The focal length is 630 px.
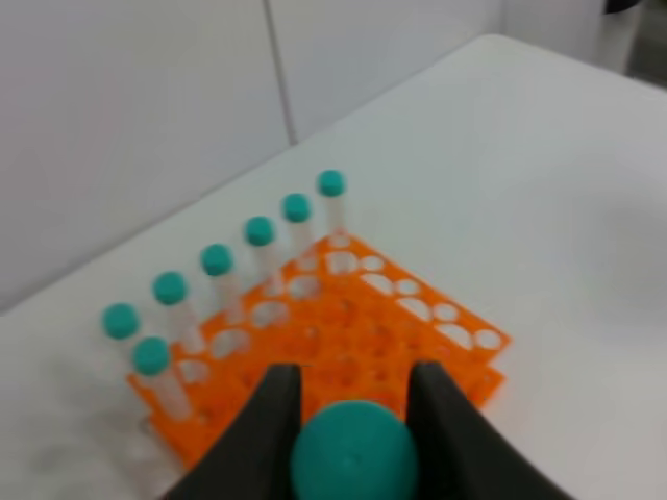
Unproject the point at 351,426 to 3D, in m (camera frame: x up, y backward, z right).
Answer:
(-0.029, -0.106, 0.002)

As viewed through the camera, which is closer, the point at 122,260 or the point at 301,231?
the point at 301,231

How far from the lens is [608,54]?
136.6 cm

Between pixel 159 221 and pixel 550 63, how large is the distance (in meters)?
0.499

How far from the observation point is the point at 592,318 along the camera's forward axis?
467 mm

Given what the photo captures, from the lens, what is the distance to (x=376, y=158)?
24.29 inches

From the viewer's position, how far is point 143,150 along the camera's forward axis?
0.511m

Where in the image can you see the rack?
[360, 338]

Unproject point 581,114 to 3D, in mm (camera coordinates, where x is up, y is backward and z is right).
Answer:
(149, -676, 256)

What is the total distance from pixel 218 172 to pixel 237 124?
1.86 inches

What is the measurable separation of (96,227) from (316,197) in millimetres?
187

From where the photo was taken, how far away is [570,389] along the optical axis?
1.383 ft

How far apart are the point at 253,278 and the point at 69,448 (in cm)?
17.4

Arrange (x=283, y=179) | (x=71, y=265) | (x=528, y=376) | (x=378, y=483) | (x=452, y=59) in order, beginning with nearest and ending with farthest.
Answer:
(x=378, y=483) → (x=528, y=376) → (x=71, y=265) → (x=283, y=179) → (x=452, y=59)

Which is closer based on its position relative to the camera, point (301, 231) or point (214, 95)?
point (301, 231)

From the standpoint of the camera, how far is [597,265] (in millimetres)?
508

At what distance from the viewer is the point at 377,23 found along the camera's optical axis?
0.640 metres

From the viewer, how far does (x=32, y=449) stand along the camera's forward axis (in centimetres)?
39.4
